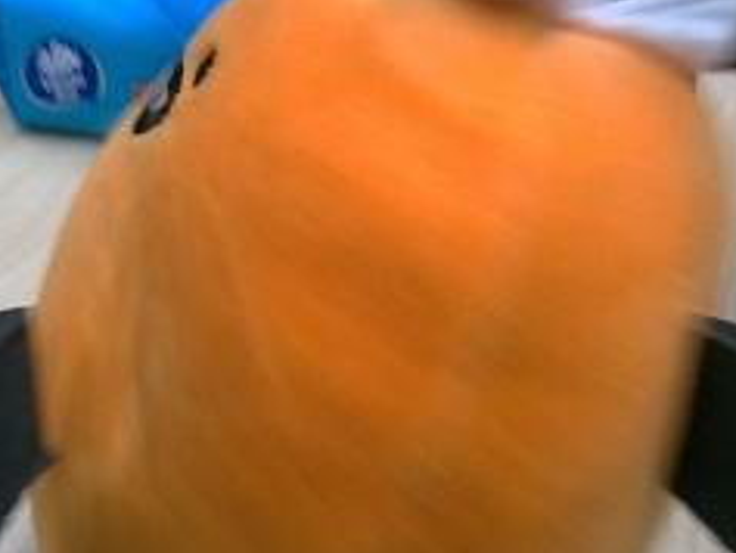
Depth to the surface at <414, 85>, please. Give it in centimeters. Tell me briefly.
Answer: The depth of the surface at <414, 85> is 8.6 cm.
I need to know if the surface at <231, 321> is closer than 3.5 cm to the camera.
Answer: No.
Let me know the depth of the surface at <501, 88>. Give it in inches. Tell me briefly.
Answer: In camera coordinates, the surface at <501, 88> has a depth of 3.4 in.
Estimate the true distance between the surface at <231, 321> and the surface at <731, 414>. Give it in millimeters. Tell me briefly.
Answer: Straight-line distance, the surface at <231, 321> to the surface at <731, 414>: 58 mm.
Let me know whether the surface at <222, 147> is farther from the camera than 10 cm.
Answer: No.
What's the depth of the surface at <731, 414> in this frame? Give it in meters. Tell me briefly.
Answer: Seen from the camera, the surface at <731, 414> lies at a depth of 0.083 m.
